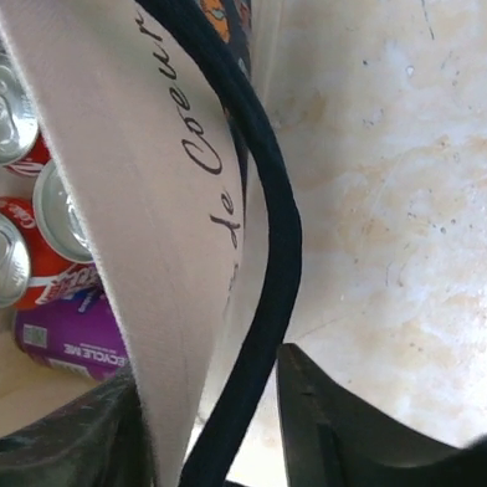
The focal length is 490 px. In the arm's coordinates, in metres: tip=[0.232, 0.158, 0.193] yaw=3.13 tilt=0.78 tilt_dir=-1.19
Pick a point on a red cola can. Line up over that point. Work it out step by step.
Red cola can: at (6, 266)
Where the gripper would land: (323, 270)
Gap right in the picture ≈ -0.148 m
Gap up in the picture ≈ 0.008 m
Picture right, in the arm's axes = (cos(yaw), sin(yaw)) = (cos(3.13), sin(3.13)) = (-1.000, 0.012)
Picture up, in the arm's axes = (-sin(yaw), cos(yaw)) = (-0.012, -1.000)
Move = gap right × picture right + gap up × picture up = -0.148 × (-1.000, 0.012) + 0.008 × (-0.012, -1.000) = (0.148, -0.010) m
Target = tip + move = (0.232, 0.158) + (0.148, -0.010) = (0.380, 0.148) m
Distance to move = √(0.148² + (-0.010)²) = 0.148 m
Lined up before the move (within 0.02 m)? 0.148 ≥ 0.02, so no
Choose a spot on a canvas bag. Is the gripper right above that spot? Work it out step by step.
Canvas bag: at (123, 98)
Where the gripper would land: (323, 270)
Gap right in the picture ≈ -0.009 m
Gap up in the picture ≈ 0.066 m
Picture right, in the arm's axes = (cos(yaw), sin(yaw)) = (cos(3.13), sin(3.13)) = (-1.000, 0.012)
Picture up, in the arm's axes = (-sin(yaw), cos(yaw)) = (-0.012, -1.000)
Move = gap right × picture right + gap up × picture up = -0.009 × (-1.000, 0.012) + 0.066 × (-0.012, -1.000) = (0.008, -0.066) m
Target = tip + move = (0.232, 0.158) + (0.008, -0.066) = (0.240, 0.092) m
Distance to move = √(0.008² + (-0.066)²) = 0.066 m
Lined up (within 0.02 m)? 0.066 ≥ 0.02, so no
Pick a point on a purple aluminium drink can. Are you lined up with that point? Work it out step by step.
Purple aluminium drink can: at (73, 334)
Where the gripper would land: (323, 270)
Gap right in the picture ≈ -0.137 m
Gap up in the picture ≈ -0.038 m
Picture right, in the arm's axes = (cos(yaw), sin(yaw)) = (cos(3.13), sin(3.13)) = (-1.000, 0.012)
Picture up, in the arm's axes = (-sin(yaw), cos(yaw)) = (-0.012, -1.000)
Move = gap right × picture right + gap up × picture up = -0.137 × (-1.000, 0.012) + (-0.038) × (-0.012, -1.000) = (0.137, 0.036) m
Target = tip + move = (0.232, 0.158) + (0.137, 0.036) = (0.369, 0.194) m
Distance to move = √(0.137² + 0.036²) = 0.142 m
Lined up (within 0.02 m)? 0.142 ≥ 0.02, so no
